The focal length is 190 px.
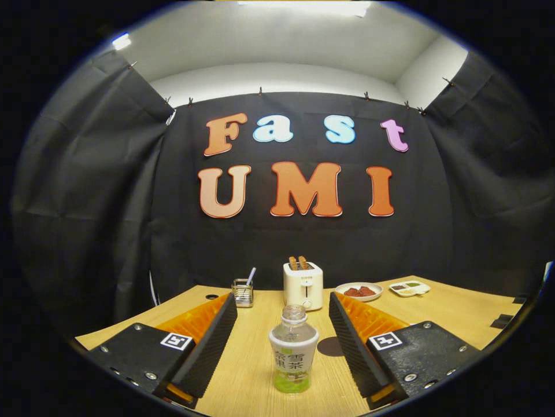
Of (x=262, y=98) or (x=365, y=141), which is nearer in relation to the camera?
(x=365, y=141)

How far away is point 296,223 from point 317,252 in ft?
0.587

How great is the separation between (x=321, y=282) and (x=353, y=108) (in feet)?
4.061

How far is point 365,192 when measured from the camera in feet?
2.914

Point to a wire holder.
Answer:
(243, 292)

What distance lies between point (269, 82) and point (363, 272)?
214.8 centimetres

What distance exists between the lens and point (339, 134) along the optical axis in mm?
979

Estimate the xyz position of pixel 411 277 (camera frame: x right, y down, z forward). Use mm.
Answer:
(710, 411, 756)

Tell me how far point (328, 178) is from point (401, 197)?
445 mm

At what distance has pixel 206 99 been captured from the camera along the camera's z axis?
121.9 centimetres

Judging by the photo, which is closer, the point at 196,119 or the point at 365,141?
the point at 365,141

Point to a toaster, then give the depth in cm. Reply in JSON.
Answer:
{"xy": [304, 285], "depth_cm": 51.9}

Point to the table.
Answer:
(465, 313)

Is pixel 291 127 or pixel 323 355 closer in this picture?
pixel 323 355

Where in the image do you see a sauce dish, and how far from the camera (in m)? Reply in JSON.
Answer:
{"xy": [410, 288], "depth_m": 0.553}

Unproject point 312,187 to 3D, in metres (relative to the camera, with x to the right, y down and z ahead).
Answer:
(0.167, -0.114, 0.894)

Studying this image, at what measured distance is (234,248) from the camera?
2.859ft

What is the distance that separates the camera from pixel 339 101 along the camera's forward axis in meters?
1.086

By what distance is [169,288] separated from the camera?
0.799 meters

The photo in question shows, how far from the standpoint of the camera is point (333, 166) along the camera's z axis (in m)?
0.916

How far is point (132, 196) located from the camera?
2.508ft
